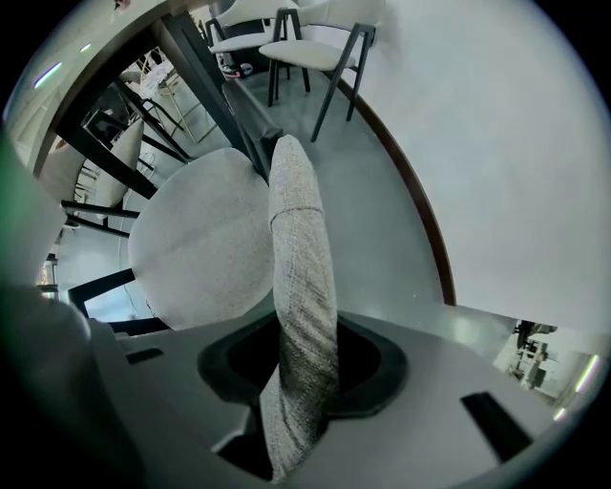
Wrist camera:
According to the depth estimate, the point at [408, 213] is 73.8 centimetres from the camera.
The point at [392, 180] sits 75.4 centimetres from the camera.
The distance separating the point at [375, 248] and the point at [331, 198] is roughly 35.0 centimetres.
